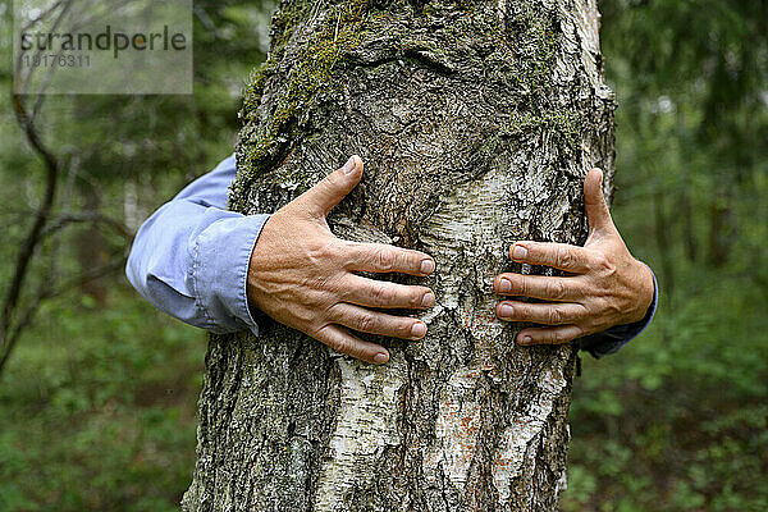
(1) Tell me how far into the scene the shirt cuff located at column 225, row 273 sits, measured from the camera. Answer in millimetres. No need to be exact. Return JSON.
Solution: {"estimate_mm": 829}
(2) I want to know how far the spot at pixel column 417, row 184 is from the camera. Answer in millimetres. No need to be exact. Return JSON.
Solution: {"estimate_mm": 844}
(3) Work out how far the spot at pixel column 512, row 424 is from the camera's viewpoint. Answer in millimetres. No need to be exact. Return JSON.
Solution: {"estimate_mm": 860}
